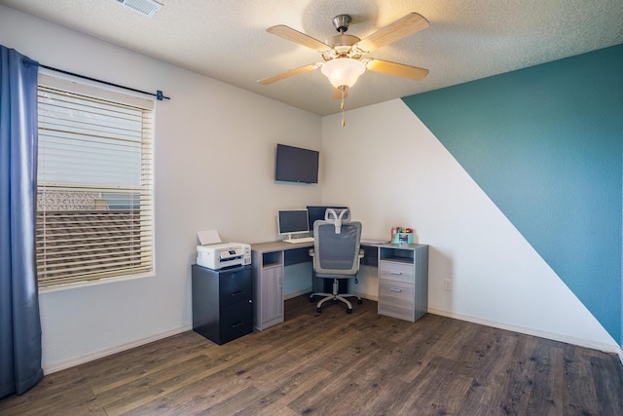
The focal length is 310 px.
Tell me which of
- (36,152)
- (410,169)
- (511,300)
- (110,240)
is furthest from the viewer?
(410,169)

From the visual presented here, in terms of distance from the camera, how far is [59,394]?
208 cm

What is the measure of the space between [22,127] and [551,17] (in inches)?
148

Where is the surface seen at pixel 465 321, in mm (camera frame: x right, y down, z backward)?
(1701, 1256, -3393)

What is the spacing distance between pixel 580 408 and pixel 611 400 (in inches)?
11.0

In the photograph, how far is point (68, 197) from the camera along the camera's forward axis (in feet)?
7.96

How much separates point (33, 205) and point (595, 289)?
15.1 feet

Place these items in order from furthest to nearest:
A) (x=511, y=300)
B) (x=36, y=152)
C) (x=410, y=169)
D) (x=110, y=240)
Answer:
(x=410, y=169), (x=511, y=300), (x=110, y=240), (x=36, y=152)

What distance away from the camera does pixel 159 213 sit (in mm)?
2902

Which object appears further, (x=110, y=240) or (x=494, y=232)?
(x=494, y=232)

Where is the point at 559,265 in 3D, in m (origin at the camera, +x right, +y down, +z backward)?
(2.35, 0.54, -2.92)

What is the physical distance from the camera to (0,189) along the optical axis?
2025 millimetres

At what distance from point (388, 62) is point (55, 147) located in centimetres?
262

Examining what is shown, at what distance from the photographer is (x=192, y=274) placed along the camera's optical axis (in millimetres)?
3135

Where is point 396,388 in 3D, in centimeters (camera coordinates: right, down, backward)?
(60, 127, -218)

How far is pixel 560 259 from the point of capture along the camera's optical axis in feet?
9.55

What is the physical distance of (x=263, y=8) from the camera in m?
2.11

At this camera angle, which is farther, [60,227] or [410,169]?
[410,169]

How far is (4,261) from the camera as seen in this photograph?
203 centimetres

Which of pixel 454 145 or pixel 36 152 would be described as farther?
pixel 454 145

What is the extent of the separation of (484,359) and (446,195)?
1745 millimetres

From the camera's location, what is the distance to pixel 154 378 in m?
2.27

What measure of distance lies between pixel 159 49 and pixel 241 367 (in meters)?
2.77
